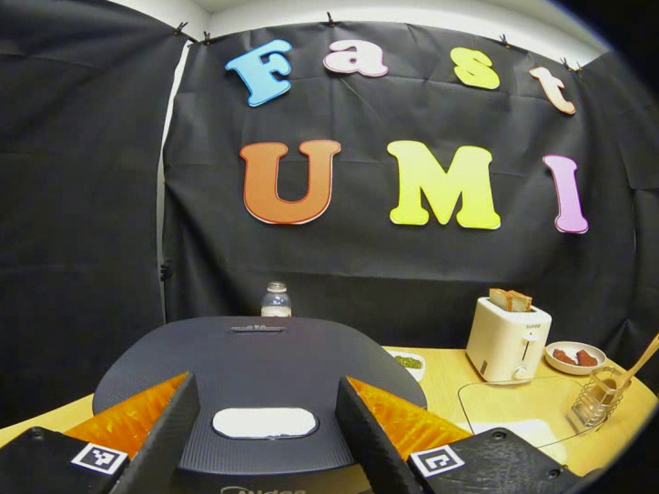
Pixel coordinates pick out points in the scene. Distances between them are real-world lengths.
- Length of the straight line joining point (349, 201) and point (412, 218)?
- 0.180 m
- Would point (302, 443) be farther from the viewpoint than point (406, 208)?
- no
- What's nearer the camera in this picture, point (272, 454) or point (412, 218)?
- point (272, 454)
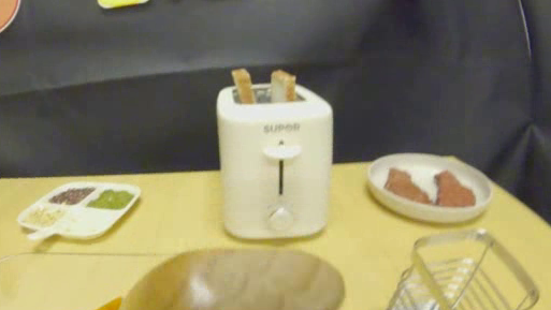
- Length of the straight line joining point (381, 53) and point (16, 89)?
- 0.791 m
- Would point (215, 149) be farther from the viewpoint than point (64, 215)?
- yes
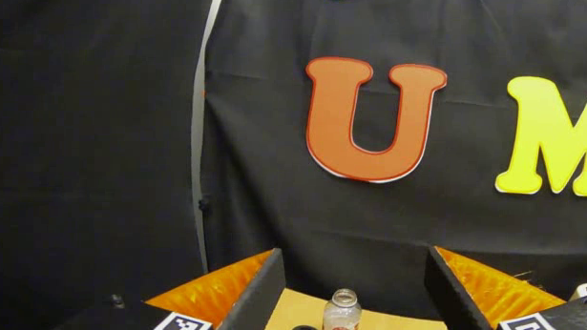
- Length of the straight line joining point (513, 318) and point (538, 231)?
- 0.603 m
- Would point (513, 318) be farther from the viewpoint than point (549, 278)?
- no
